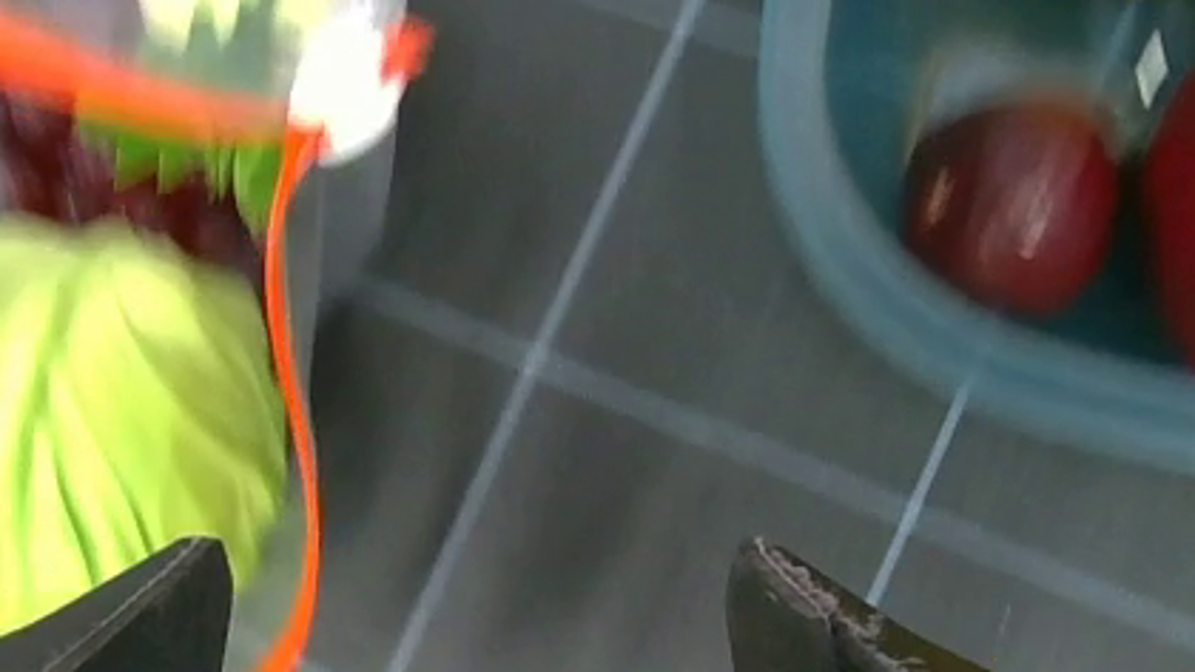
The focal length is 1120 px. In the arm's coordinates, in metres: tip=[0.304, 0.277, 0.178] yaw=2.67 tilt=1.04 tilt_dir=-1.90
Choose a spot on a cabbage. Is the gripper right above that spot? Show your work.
Cabbage: pixel (64, 411)
Where the gripper would land: (624, 585)
Offset right in the image ≈ -0.096 m
Offset up in the image ≈ 0.033 m
Image right, in the arm's axes = (cos(yaw), sin(yaw)) = (cos(2.67), sin(2.67)) = (-0.891, 0.454)
Image up, in the arm's axes = (-sin(yaw), cos(yaw)) = (-0.454, -0.891)
Move = offset right × image right + offset up × image up = -0.096 × (-0.891, 0.454) + 0.033 × (-0.454, -0.891) = (0.071, -0.073) m
Target = tip + move = (0.304, 0.277) + (0.071, -0.073) = (0.375, 0.204) m
Distance to move = √(0.071² + (-0.073)²) = 0.102 m
Lined up (within 0.02 m)? 0.102 ≥ 0.02, so no
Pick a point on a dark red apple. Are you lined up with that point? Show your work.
Dark red apple: pixel (1011, 183)
Where the gripper would land: (624, 585)
Offset right in the image ≈ 0.094 m
Offset up in the image ≈ 0.087 m
Image right, in the arm's axes = (cos(yaw), sin(yaw)) = (cos(2.67), sin(2.67)) = (-0.891, 0.454)
Image up, in the arm's axes = (-sin(yaw), cos(yaw)) = (-0.454, -0.891)
Move = offset right × image right + offset up × image up = 0.094 × (-0.891, 0.454) + 0.087 × (-0.454, -0.891) = (-0.123, -0.035) m
Target = tip + move = (0.304, 0.277) + (-0.123, -0.035) = (0.181, 0.242) m
Distance to move = √((-0.123)² + (-0.035)²) = 0.128 m
Lined up (within 0.02 m)? 0.128 ≥ 0.02, so no
